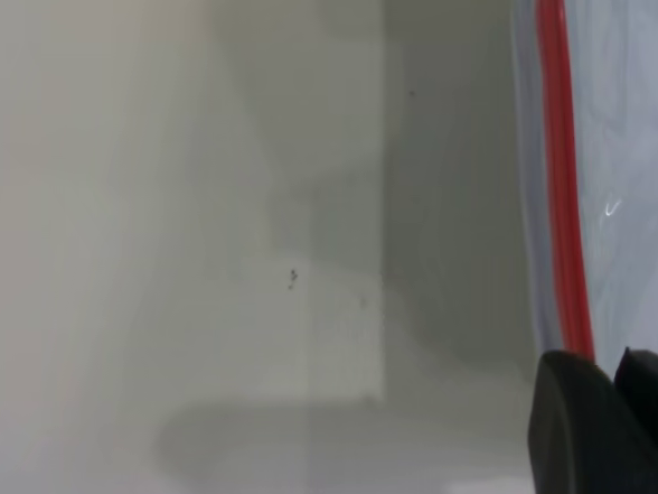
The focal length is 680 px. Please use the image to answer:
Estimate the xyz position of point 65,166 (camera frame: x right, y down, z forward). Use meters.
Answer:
(-0.104, -0.032, 0.274)

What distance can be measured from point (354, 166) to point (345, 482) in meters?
0.123

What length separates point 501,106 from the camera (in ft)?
0.967

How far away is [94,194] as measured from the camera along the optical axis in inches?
10.73

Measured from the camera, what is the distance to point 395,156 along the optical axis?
0.285 metres

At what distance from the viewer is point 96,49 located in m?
0.287

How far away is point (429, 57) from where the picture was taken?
0.977 feet

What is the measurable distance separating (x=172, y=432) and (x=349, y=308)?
0.262 ft

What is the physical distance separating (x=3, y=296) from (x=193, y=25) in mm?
134

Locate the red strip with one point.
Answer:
[560, 173]

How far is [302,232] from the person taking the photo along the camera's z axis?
0.274 m

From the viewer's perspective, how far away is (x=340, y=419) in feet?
0.845

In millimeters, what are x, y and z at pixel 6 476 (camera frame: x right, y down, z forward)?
(-114, 81, 245)

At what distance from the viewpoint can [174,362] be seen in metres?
0.259

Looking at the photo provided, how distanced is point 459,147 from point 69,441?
0.623ft
